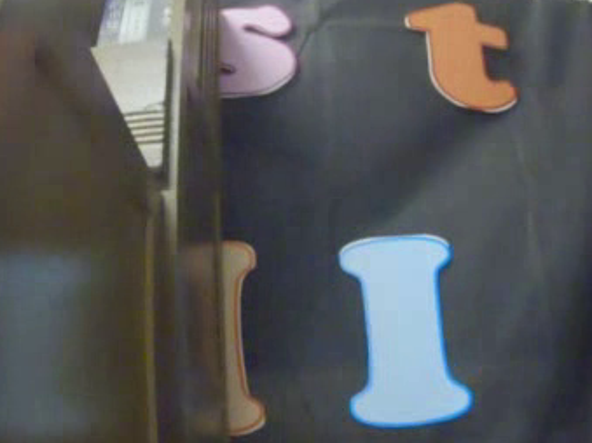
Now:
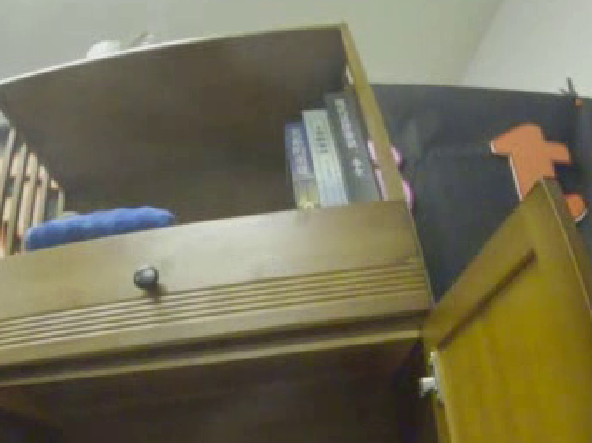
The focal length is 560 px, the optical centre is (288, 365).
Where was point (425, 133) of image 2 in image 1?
[325, 2]
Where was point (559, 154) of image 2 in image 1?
[492, 38]
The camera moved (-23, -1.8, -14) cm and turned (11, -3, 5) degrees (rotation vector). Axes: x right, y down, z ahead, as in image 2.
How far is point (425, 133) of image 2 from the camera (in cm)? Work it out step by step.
Match in image 1: (325, 2)
Lens distortion: too large to triangulate
Depth by eye ≈ 108.6 cm
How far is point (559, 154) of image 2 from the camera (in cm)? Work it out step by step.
Match in image 1: (492, 38)
Lens distortion: too large to triangulate
Depth by eye ≈ 107.4 cm
